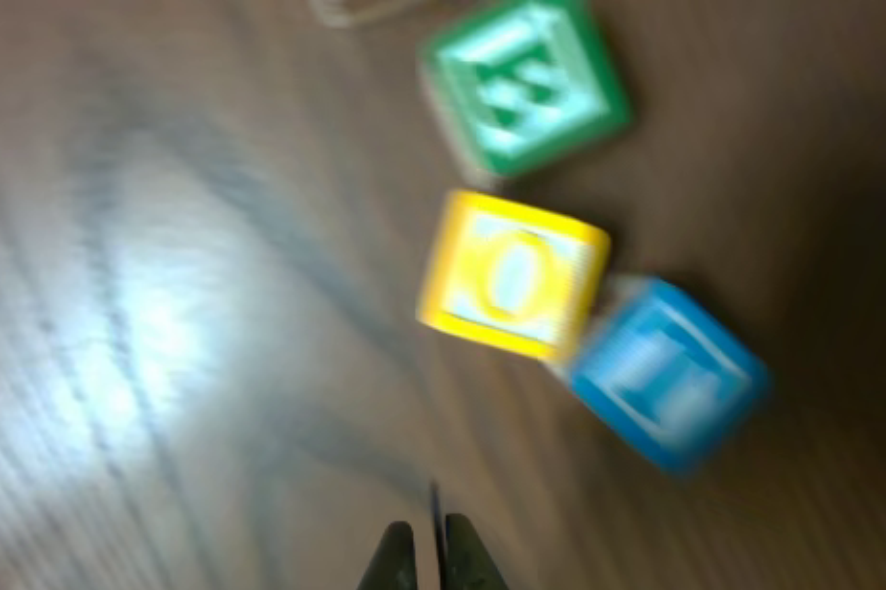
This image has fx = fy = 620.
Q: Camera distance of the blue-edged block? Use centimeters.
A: 13.0 cm.
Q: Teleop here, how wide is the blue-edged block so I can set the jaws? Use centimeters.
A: 3.5 cm.
